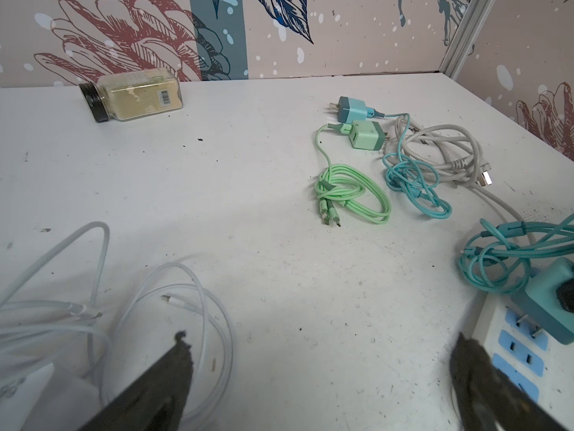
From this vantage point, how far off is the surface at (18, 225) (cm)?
26.4
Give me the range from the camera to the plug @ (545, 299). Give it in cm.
17.9
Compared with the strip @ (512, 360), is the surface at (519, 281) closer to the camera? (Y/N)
N.
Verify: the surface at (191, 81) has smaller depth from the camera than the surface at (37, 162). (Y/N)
N.
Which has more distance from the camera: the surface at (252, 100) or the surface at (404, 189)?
surface at (252, 100)
